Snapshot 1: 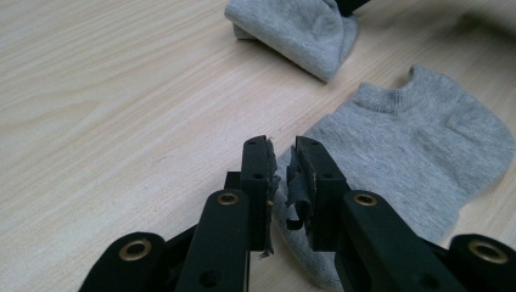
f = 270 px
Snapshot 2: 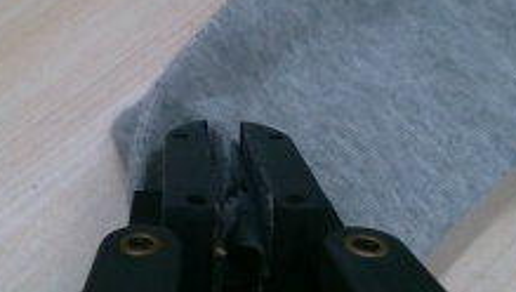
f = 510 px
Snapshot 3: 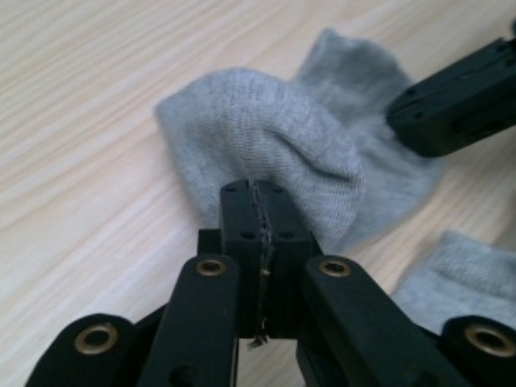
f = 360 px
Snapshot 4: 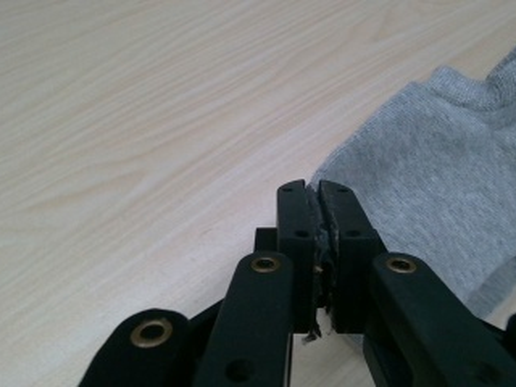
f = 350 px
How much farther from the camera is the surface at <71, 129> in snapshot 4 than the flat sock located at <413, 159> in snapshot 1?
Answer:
104mm.
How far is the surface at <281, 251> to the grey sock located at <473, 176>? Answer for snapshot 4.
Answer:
82mm.
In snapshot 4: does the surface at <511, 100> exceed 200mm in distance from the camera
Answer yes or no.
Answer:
No.
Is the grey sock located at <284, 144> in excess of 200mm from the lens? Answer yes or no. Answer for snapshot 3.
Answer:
No.
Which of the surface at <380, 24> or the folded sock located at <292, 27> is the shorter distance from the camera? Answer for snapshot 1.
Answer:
The folded sock located at <292, 27>.
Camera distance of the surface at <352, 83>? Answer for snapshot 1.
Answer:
172mm.
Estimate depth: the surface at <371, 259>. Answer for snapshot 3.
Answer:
128mm.
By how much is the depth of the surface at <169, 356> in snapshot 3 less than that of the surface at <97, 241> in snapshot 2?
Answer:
70mm.
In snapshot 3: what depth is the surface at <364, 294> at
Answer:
63mm.
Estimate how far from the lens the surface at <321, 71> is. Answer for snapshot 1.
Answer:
166mm.
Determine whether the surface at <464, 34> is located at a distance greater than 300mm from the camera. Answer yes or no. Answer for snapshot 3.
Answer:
No.
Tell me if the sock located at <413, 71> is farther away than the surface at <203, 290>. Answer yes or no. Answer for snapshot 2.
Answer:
Yes.
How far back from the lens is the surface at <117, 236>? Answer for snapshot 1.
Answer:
119mm.
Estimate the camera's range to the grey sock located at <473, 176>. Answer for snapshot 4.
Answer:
117mm.
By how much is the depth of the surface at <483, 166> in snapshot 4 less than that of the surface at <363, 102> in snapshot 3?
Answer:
30mm.
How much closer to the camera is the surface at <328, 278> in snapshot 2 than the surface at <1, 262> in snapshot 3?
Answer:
52mm.
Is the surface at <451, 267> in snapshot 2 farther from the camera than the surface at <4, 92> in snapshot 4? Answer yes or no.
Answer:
No.
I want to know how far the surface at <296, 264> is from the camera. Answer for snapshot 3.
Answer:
75mm.
